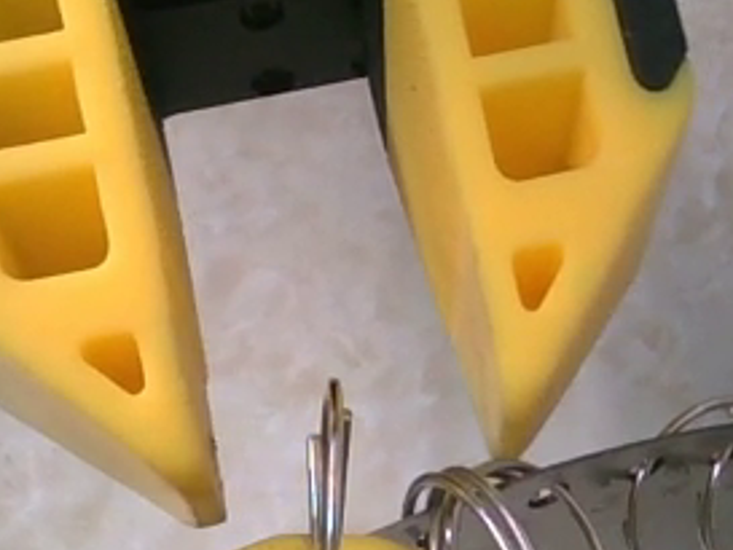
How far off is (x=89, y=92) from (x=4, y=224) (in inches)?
0.60

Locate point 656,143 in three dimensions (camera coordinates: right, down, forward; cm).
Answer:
(2.8, -1.3, 10.2)

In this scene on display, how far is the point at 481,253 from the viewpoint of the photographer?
9.8 centimetres

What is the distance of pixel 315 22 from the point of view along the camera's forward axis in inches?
6.05

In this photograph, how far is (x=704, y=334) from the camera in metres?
0.390

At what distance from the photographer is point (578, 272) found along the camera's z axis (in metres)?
0.099

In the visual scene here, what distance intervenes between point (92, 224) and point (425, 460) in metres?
0.268

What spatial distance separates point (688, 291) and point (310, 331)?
0.143 m

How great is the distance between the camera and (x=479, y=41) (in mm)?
110

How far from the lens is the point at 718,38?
0.514m

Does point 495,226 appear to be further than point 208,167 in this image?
No

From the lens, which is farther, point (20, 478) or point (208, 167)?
point (208, 167)

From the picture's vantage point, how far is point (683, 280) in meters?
0.408

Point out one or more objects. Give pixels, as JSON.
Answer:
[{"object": "keyring", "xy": [726, 508]}, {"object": "flat metal strip", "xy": [592, 486]}]

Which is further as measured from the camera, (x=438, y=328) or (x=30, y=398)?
(x=438, y=328)

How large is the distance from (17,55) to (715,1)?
50.2 centimetres

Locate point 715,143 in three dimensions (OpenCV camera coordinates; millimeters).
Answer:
(151, -58, 462)

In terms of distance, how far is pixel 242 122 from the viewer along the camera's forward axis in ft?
1.613
